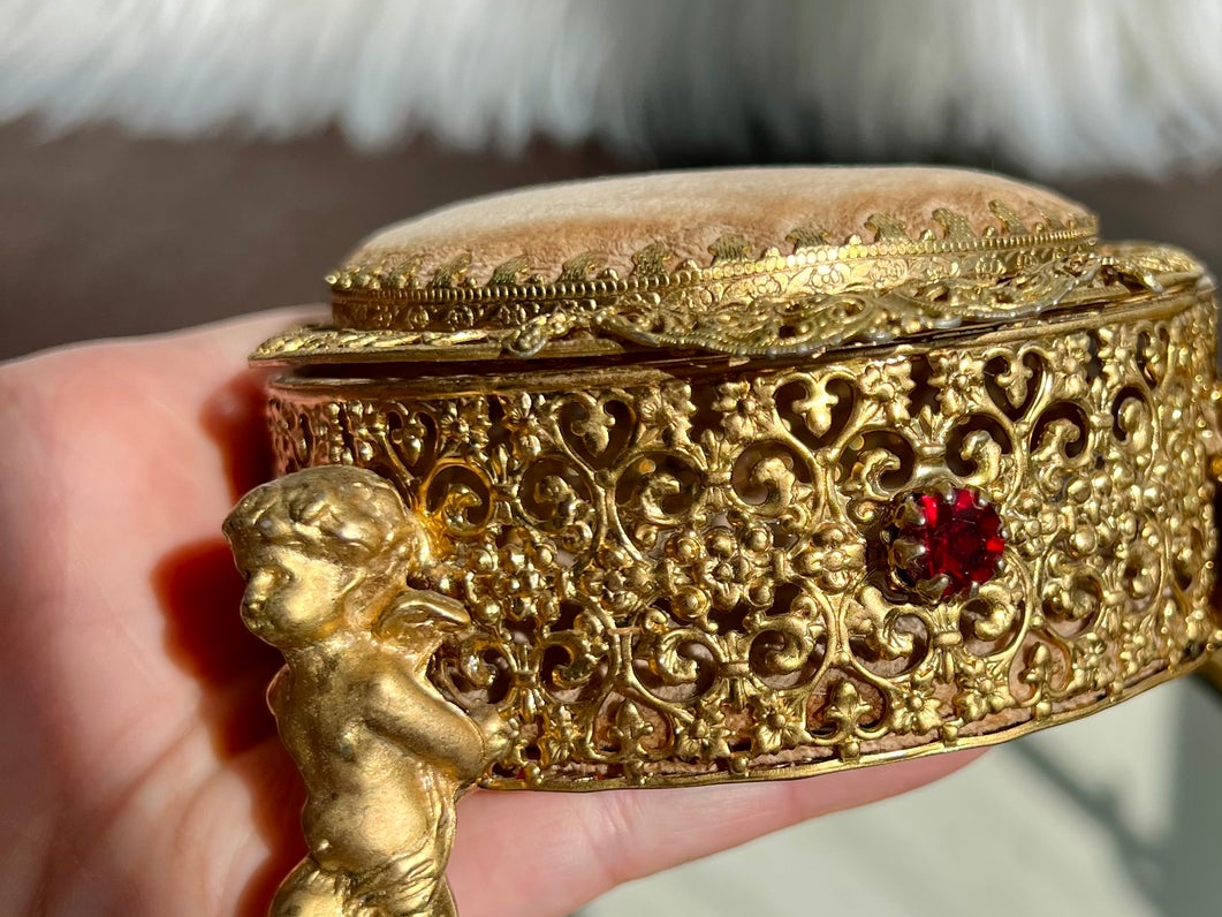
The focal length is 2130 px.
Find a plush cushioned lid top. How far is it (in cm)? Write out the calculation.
Location: (722, 270)
Endpoints: (265, 342), (1181, 250)
Size in the image = sqrt((1181 - 265)**2 + (342 - 250)**2) = 921 px
Actual size ~ 9.4 cm
Distance = focal length * actual size / size in the image = 2130 * 9.4 / 921 = 21.7 cm
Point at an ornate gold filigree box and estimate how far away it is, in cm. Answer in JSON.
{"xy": [773, 538], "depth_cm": 20.9}
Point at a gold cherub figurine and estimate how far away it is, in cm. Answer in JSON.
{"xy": [363, 787], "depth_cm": 20.8}
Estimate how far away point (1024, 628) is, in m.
0.217
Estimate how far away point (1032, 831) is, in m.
0.312
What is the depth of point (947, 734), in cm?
21.6
